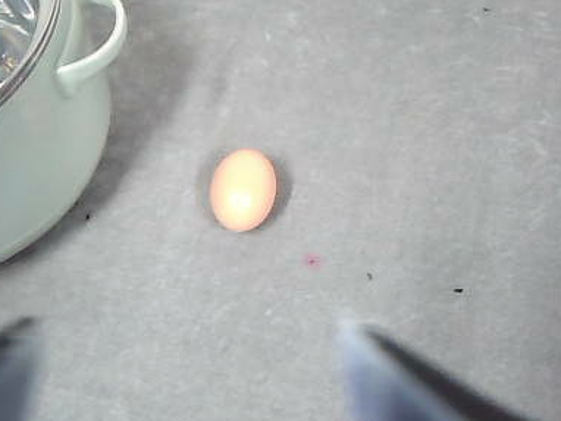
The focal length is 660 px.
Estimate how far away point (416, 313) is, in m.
0.401
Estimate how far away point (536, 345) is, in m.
0.383
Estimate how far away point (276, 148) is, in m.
0.475
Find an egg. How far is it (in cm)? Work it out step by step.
Pixel: (244, 176)
Edge pixels: (243, 150), (243, 231)
Size in pixels = 231 - 150 = 81 px
Actual size ≈ 5.3 cm
Distance from the camera = focal length · actual size / size in pixels = 660 · 5.3 / 81 = 43.2 cm
